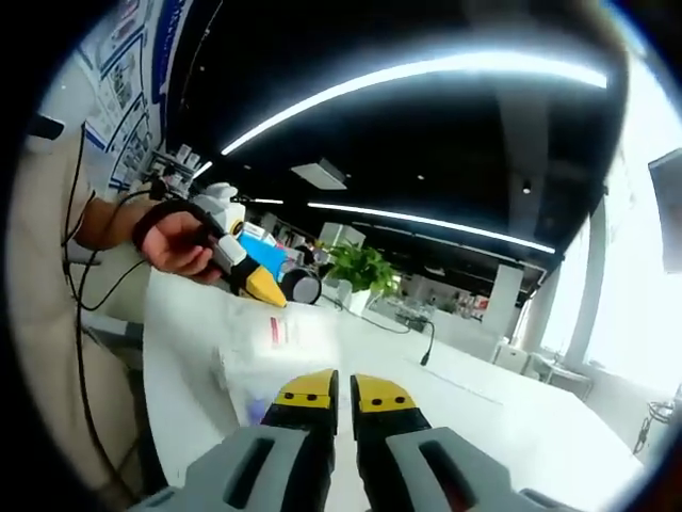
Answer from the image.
Q: Of the spot at [171, 339] and the spot at [517, 154], which lies nearer to the camera? Reply in plain English.
A: Between the spot at [171, 339] and the spot at [517, 154], the one that comes first in depth is the spot at [171, 339].
Q: Based on this photo, what's the distance between the spot at [517, 154] and the spot at [506, 203]? Reply in plain English.
A: Going straight from the spot at [517, 154] to the spot at [506, 203] covers 1.08 meters.
Q: Of the two, the spot at [399, 254] and the spot at [182, 397], which one is farther back? Reply in plain English.
A: Given the spot at [399, 254] and the spot at [182, 397], the farther one from the lens is the spot at [399, 254].
